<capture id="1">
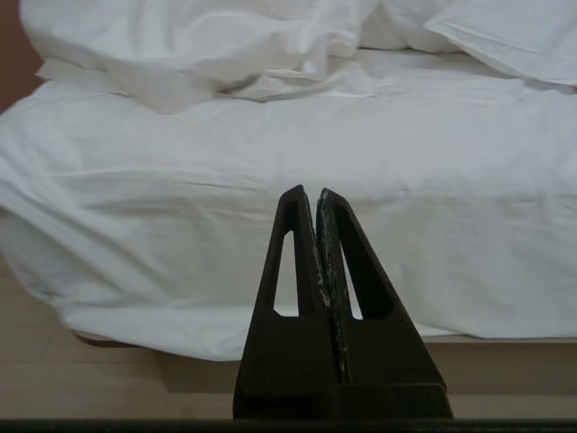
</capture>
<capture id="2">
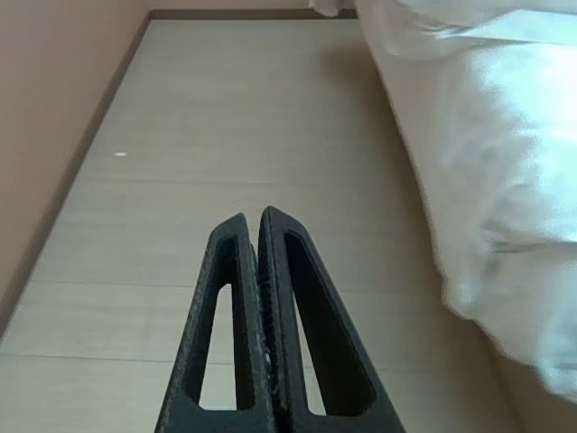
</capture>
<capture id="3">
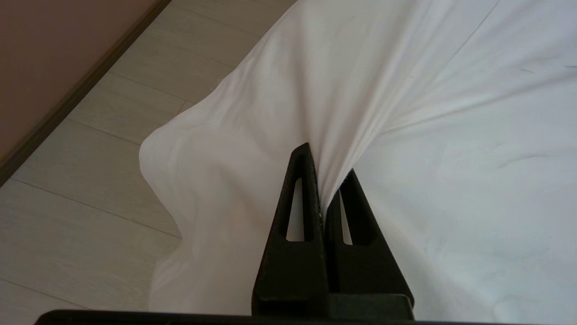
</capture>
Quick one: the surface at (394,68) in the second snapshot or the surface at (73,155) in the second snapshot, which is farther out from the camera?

The surface at (73,155) in the second snapshot

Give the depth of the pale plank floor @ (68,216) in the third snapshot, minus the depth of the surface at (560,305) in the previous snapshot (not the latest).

13.6 centimeters

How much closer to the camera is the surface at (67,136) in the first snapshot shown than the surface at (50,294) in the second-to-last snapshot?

63.7 centimeters

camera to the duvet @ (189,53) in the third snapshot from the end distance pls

46.4 centimeters

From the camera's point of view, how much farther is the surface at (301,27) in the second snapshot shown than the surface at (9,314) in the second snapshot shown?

142.0 centimeters

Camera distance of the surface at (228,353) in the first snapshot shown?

51.5 centimeters

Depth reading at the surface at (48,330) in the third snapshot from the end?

90.8 centimeters

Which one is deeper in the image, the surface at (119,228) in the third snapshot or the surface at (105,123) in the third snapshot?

The surface at (105,123) in the third snapshot

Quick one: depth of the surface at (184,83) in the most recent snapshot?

94.4 centimeters

